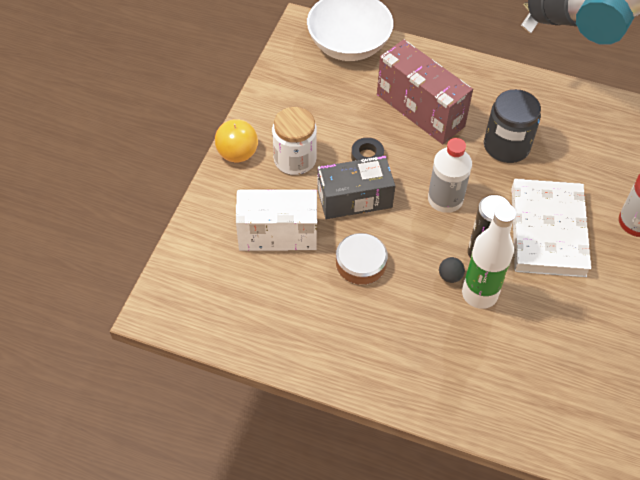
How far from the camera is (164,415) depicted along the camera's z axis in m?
2.068

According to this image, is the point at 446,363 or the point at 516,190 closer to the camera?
the point at 446,363

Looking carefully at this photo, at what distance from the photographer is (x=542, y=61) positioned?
267.4 centimetres

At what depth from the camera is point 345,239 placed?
1550 millimetres

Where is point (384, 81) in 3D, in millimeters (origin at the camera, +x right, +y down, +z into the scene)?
(119, -294, 1726)

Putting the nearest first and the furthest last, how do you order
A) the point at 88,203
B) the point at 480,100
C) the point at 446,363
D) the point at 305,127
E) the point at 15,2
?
the point at 446,363 < the point at 305,127 < the point at 480,100 < the point at 88,203 < the point at 15,2

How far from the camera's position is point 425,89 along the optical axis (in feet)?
5.394

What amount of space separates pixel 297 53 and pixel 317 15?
8.4cm

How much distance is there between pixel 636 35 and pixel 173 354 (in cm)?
188.4

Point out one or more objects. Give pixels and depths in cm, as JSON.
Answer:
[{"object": "ball", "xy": [451, 269], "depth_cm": 151.4}]

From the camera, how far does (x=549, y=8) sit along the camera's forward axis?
1.554 meters

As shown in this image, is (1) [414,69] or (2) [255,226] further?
(1) [414,69]

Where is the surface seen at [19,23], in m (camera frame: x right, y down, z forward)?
(-0.882, -0.636, 2.735)

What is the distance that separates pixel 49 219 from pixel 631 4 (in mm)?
1520

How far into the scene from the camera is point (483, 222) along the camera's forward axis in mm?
1471

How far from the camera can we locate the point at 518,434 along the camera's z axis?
1.402 m

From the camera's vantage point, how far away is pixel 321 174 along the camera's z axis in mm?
1585

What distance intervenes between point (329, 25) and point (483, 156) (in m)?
0.423
